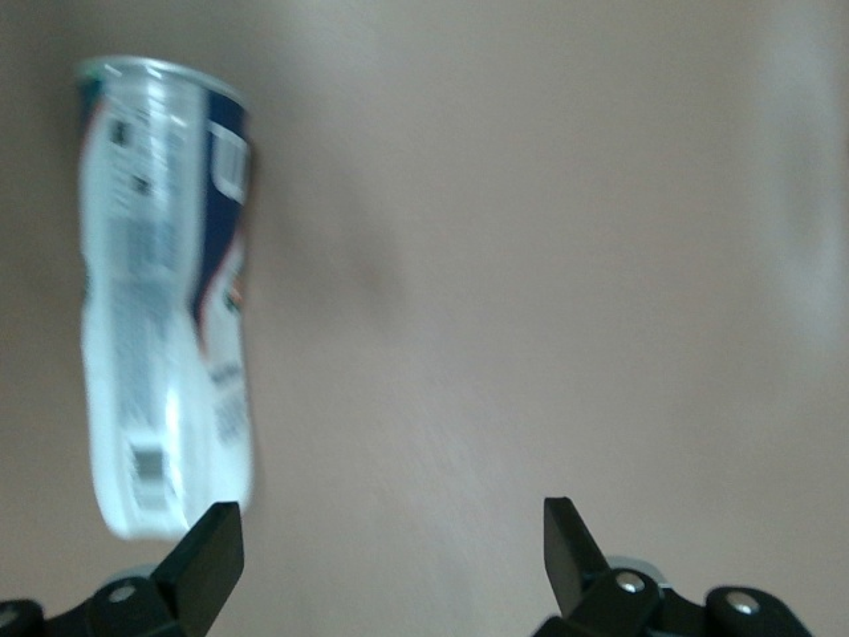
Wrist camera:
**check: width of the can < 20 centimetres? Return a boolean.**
true

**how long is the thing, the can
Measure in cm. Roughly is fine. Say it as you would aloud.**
twenty-one centimetres

